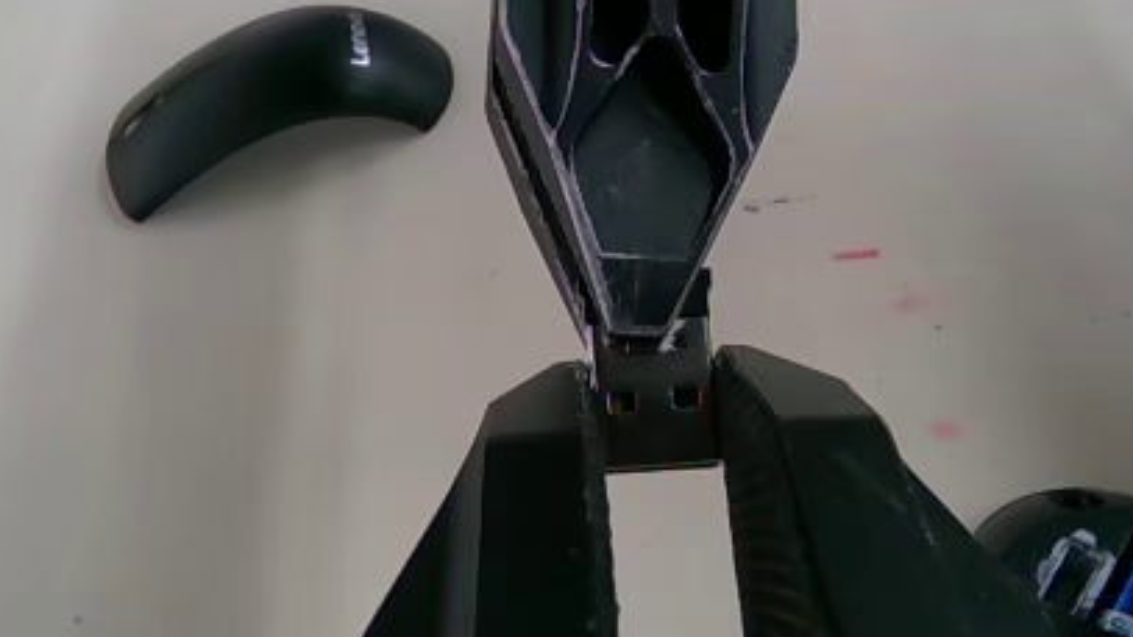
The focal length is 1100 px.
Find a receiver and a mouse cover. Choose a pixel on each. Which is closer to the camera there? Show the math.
Receiver: pixel (655, 388), depth ≈ 10.1 cm
Mouse cover: pixel (276, 101), depth ≈ 32.9 cm
Compare the depths: 10.1 < 32.9
Answer: receiver
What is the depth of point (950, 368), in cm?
25.9
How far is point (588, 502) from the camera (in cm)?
7.3
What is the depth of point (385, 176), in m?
0.332
